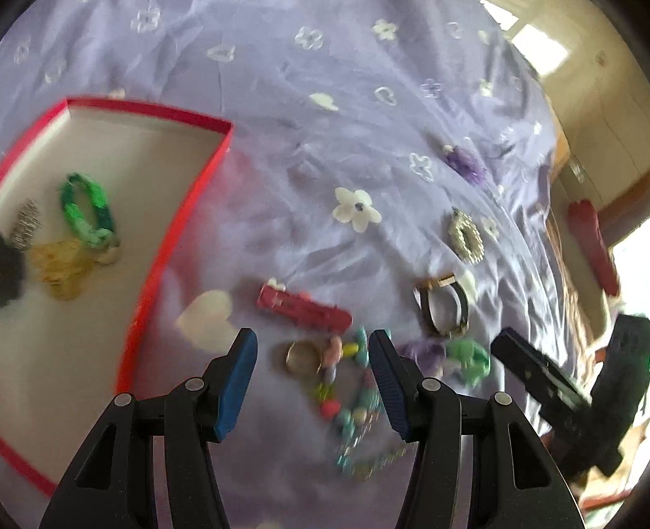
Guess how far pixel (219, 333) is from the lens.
Around 133 mm.
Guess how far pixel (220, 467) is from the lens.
Around 97 mm.
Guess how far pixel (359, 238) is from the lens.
Around 203 mm.
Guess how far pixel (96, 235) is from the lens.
Around 110 mm.
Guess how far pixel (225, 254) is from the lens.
Around 156 mm.
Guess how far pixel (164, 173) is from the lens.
Around 157 mm.
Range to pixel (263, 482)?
Around 102 mm.
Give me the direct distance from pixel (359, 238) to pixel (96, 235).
Around 189 mm.
